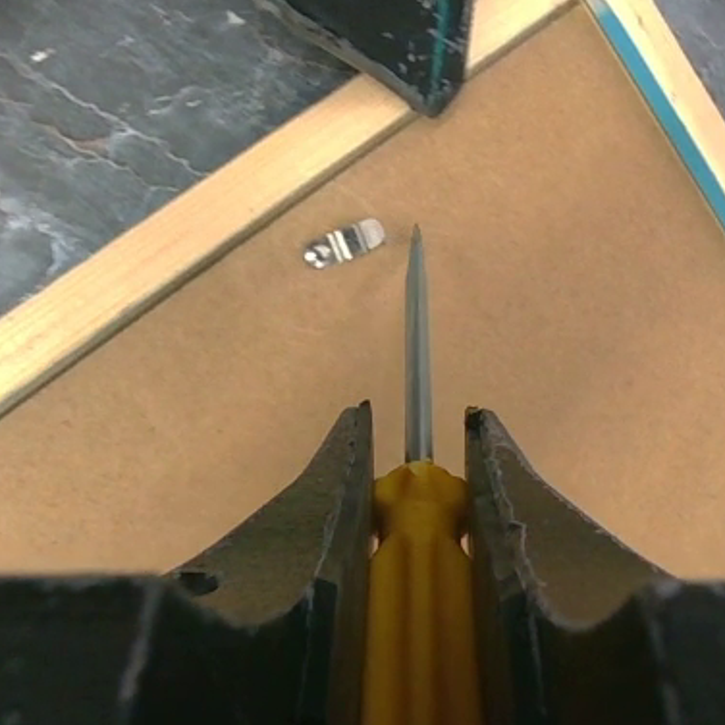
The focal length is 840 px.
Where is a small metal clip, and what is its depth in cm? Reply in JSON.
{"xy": [361, 236], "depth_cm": 21.1}
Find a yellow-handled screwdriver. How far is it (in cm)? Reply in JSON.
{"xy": [423, 689], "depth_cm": 9.5}
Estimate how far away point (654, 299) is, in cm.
24.9
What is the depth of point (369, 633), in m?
0.096
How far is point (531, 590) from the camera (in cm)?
7.1
